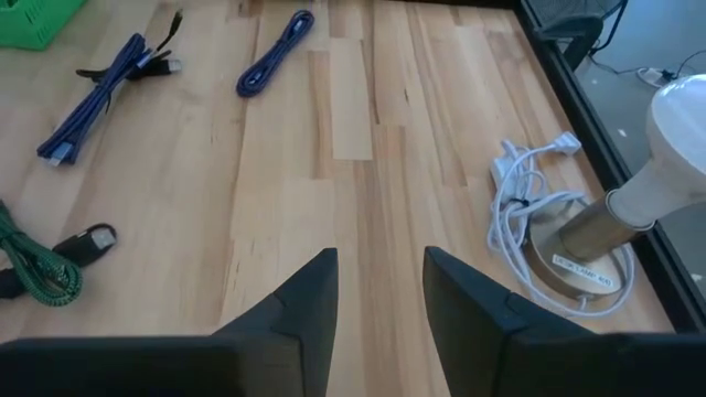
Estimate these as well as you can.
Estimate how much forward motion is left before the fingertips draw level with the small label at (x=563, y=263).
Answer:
17.8 cm.
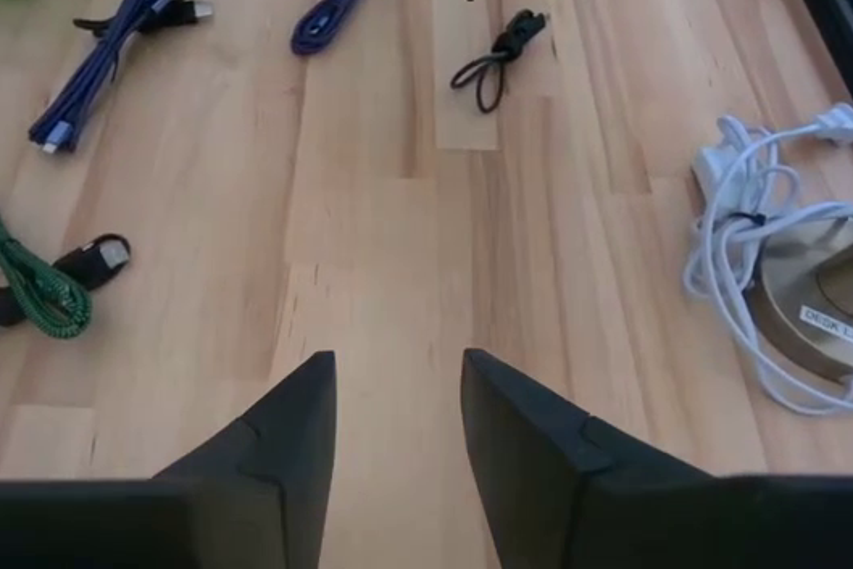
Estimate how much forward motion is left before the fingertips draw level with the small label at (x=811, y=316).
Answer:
15.6 cm.
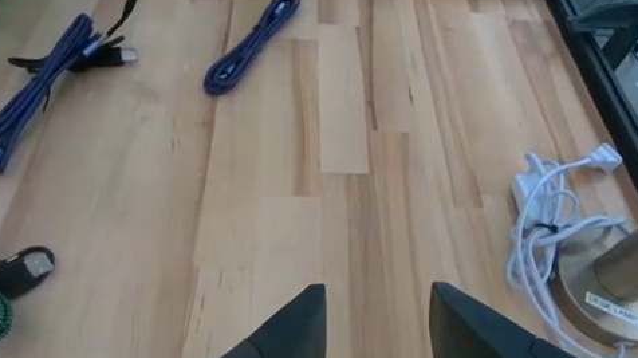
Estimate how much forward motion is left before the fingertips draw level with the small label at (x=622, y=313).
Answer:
17.4 cm.
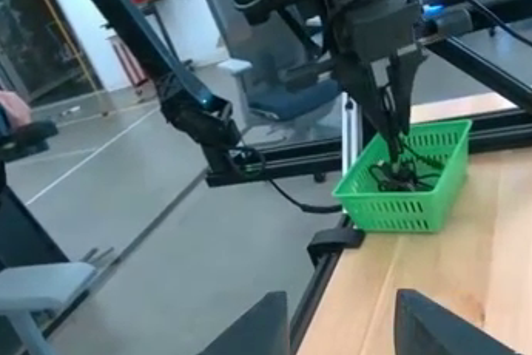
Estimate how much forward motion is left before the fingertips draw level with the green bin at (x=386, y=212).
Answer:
38.4 cm.
